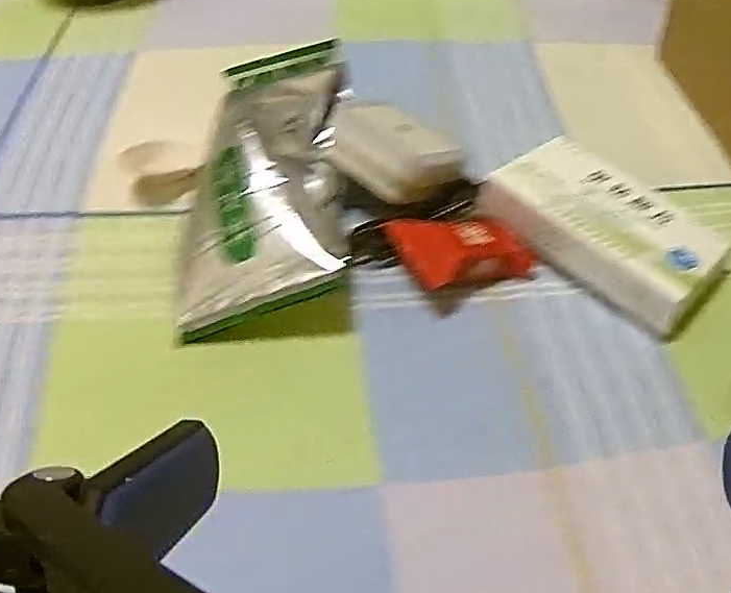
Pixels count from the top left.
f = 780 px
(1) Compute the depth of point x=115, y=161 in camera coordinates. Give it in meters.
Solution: That's 0.44 m.
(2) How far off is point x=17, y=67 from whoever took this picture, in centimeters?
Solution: Roughly 51 cm from the viewpoint.
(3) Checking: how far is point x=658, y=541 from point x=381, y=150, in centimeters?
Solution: Roughly 23 cm.
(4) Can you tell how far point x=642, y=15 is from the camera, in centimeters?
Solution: About 59 cm.
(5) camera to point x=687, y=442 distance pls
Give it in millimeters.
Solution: Roughly 316 mm.
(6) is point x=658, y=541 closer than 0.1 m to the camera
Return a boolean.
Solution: False
